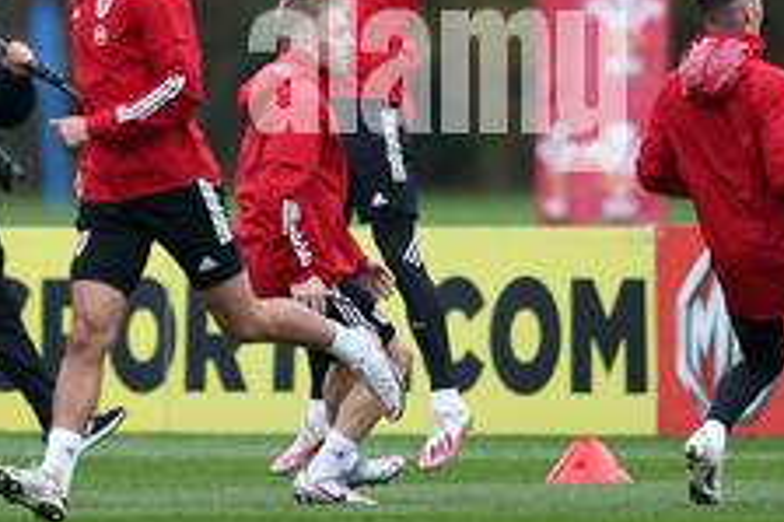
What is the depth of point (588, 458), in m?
18.438
